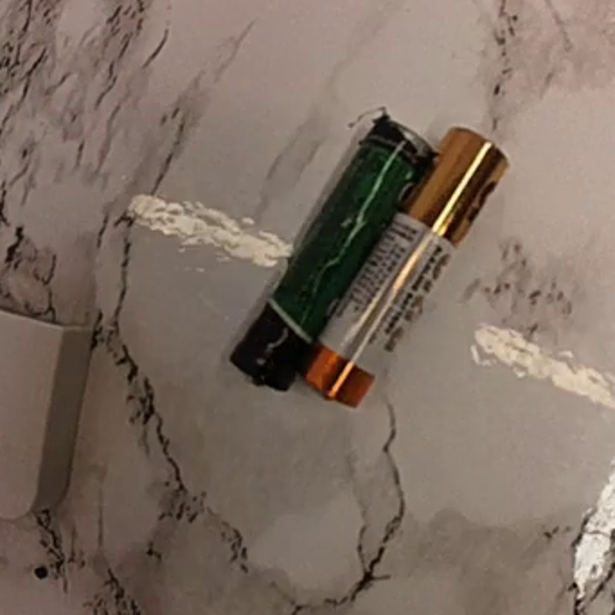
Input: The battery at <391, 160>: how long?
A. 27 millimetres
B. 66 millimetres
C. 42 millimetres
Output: C.
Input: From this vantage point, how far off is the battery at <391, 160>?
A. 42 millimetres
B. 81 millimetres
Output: B.
